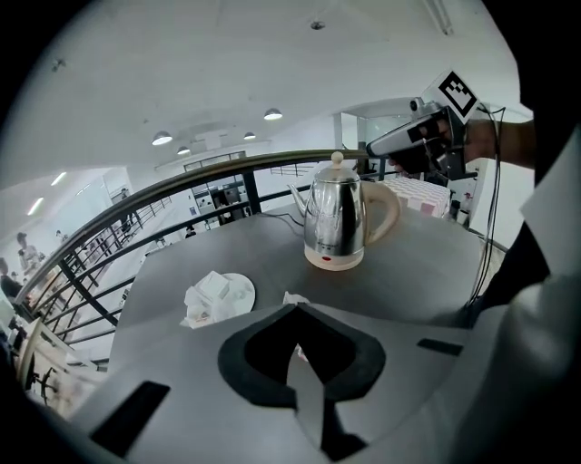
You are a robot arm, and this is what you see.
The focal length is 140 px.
Please tell me the depth of the point at (314, 309) as seen from the camera. Reply in plain English. Answer: It's 0.096 meters away.
Report the depth difference of the point at (267, 243) with respect to the point at (414, 265). Reply in plain English. Answer: Looks like 0.158 meters.
How far back from the lens is the point at (181, 260)? Reply in plain English. Answer: The depth is 0.390 meters.
Distance from the point at (181, 260) to the point at (234, 305)? Reply in plain English. Answer: 0.314 meters
How far back from the lens is the point at (330, 217)? Reply in plain English. Answer: Approximately 0.261 meters.
